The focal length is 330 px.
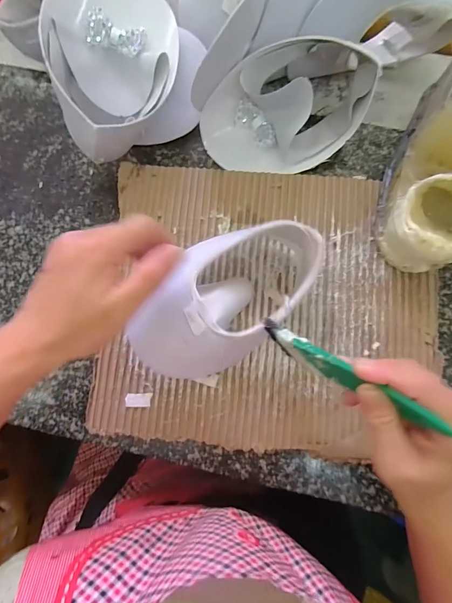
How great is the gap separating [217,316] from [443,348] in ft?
0.730

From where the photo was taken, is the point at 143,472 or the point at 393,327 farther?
the point at 143,472

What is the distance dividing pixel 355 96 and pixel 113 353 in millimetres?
346

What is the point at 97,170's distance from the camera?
36.2 centimetres

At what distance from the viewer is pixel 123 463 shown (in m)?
0.402

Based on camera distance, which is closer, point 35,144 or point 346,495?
point 346,495

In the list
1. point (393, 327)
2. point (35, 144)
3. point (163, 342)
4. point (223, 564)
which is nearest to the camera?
point (223, 564)

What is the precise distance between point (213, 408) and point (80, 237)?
0.198 m

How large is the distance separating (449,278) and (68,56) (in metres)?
0.424

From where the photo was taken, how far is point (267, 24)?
287 mm

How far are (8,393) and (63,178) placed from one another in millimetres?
259

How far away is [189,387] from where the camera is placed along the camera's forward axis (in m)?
0.317

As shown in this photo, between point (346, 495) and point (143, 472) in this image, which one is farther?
point (143, 472)

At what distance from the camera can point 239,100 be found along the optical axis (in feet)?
1.084

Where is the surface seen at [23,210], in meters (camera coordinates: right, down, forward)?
(-0.221, -0.100, 0.359)

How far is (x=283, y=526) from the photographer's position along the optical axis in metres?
0.473

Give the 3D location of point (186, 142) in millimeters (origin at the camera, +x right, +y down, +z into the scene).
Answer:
(-44, -177, 365)

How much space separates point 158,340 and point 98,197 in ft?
0.595

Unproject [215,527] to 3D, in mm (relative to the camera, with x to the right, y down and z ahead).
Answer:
(-7, 159, 231)

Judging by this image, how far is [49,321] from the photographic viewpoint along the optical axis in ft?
0.633

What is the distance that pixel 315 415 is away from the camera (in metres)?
0.307

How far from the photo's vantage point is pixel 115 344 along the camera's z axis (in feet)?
1.069

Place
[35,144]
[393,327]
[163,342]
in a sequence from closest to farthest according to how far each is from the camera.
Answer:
[163,342]
[393,327]
[35,144]
